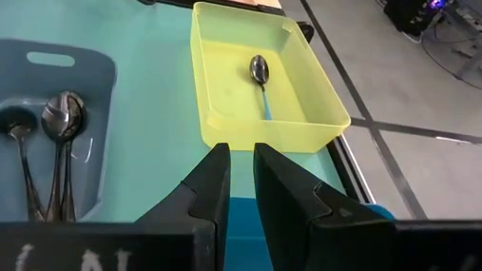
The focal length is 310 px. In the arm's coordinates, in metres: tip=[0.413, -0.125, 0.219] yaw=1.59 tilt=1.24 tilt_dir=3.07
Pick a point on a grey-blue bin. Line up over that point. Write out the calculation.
Grey-blue bin: at (8, 71)
Spot straight below the gripper: below the picture
Offset right in the picture ≈ -0.203 m
Offset up in the picture ≈ 0.202 m
Picture right, in the arm's axes = (cos(yaw), sin(yaw)) = (cos(1.59), sin(1.59)) = (-0.019, 1.000)
Picture up, in the arm's axes = (-sin(yaw), cos(yaw)) = (-1.000, -0.019)
Move = offset right * picture right + offset up * picture up = -0.203 * (-0.019, 1.000) + 0.202 * (-1.000, -0.019) = (-0.198, -0.207) m
Goal = tip + move = (0.413, -0.125) + (-0.198, -0.207) = (0.215, -0.332) m
Distance to move = sqrt((-0.198)^2 + (-0.207)^2) = 0.286 m
Lined up already (within 0.02 m)? 0.286 >= 0.02, so no
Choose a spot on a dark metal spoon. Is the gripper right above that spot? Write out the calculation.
Dark metal spoon: at (61, 116)
Spot straight below the gripper: below the picture
Offset right in the picture ≈ -0.138 m
Offset up in the picture ≈ 0.171 m
Picture right, in the arm's axes = (cos(yaw), sin(yaw)) = (cos(1.59), sin(1.59)) = (-0.019, 1.000)
Picture up, in the arm's axes = (-sin(yaw), cos(yaw)) = (-1.000, -0.019)
Move = offset right * picture right + offset up * picture up = -0.138 * (-0.019, 1.000) + 0.171 * (-1.000, -0.019) = (-0.168, -0.141) m
Goal = tip + move = (0.413, -0.125) + (-0.168, -0.141) = (0.245, -0.266) m
Distance to move = sqrt((-0.168)^2 + (-0.141)^2) = 0.219 m
Lined up (within 0.02 m)? 0.219 >= 0.02, so no
